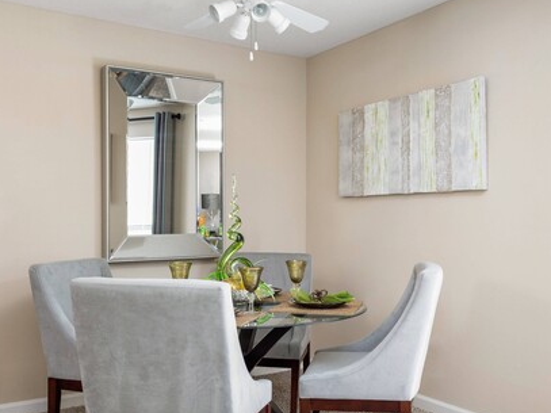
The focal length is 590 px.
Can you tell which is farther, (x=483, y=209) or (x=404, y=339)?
(x=483, y=209)

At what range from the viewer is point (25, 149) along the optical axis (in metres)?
3.53

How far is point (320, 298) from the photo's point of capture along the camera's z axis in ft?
9.05

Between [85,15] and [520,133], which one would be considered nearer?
[520,133]

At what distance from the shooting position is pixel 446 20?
3444 mm

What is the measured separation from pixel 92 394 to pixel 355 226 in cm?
244

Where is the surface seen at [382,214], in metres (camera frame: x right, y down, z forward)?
(0.71, 0.05, 3.89)

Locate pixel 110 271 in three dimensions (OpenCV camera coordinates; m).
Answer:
(-0.98, 0.38, 3.48)

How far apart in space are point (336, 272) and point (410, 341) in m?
1.86

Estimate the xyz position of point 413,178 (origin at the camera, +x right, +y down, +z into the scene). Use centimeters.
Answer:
(85, -17, 360)

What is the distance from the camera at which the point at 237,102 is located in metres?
4.32

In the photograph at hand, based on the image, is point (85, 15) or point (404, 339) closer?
point (404, 339)

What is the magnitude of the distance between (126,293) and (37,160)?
196cm

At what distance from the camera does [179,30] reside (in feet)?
13.1

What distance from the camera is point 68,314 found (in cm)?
301

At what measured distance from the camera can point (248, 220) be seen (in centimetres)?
435

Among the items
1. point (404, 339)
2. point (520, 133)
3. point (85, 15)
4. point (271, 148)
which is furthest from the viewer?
point (271, 148)

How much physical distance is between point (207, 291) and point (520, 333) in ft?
6.11

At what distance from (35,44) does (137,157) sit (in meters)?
0.90

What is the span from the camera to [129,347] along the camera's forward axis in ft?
6.47

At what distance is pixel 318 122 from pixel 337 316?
2348 millimetres

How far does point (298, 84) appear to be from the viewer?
463 centimetres

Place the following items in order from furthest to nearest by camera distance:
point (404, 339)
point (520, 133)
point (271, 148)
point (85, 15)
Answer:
point (271, 148)
point (85, 15)
point (520, 133)
point (404, 339)
